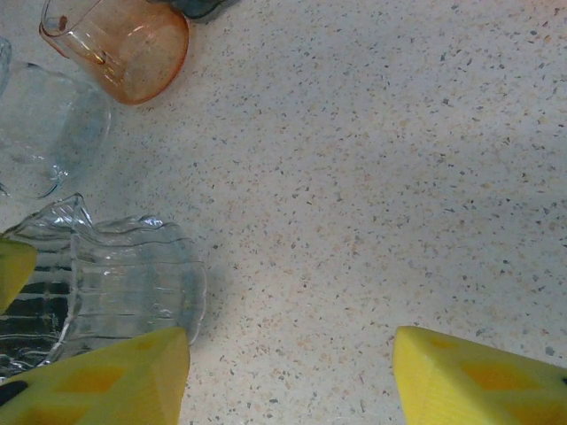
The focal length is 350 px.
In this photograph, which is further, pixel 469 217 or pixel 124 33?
pixel 124 33

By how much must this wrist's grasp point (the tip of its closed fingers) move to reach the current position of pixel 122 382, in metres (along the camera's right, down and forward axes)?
(-0.032, -0.004, -0.029)

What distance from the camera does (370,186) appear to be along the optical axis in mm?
217

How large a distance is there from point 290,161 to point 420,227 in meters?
0.100

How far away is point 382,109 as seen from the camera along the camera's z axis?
0.227m

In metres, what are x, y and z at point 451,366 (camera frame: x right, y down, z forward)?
(0.033, 0.030, 0.068)

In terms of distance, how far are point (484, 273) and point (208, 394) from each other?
0.609 ft

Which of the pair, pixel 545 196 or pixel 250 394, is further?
pixel 250 394

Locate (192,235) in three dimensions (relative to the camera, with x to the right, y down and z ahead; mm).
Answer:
(-71, 15, 269)

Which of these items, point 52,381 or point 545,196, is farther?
point 545,196

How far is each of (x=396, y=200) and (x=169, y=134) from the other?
20.7 centimetres

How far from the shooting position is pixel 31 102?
43.2 cm

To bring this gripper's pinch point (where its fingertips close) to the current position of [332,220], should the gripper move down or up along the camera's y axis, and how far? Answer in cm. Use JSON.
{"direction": "up", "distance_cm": 3.1}

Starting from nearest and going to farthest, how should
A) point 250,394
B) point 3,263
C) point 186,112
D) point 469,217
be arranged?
point 3,263, point 469,217, point 250,394, point 186,112

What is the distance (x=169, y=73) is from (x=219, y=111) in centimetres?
7.8

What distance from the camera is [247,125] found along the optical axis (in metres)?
0.272

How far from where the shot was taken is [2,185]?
16.22 inches

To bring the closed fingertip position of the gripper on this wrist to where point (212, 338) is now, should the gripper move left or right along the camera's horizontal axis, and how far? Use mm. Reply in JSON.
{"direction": "left", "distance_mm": 52}

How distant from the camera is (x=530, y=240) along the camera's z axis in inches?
6.87

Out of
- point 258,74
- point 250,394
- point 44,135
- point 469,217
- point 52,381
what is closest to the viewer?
point 52,381

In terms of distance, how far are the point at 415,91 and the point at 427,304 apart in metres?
0.131

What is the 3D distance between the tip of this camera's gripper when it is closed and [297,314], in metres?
0.127

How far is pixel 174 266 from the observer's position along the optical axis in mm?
200

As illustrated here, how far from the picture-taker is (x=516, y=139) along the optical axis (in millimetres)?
188

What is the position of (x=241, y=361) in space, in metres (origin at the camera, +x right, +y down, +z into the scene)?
(-0.028, 0.095, 0.226)

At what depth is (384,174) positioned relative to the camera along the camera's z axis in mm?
215
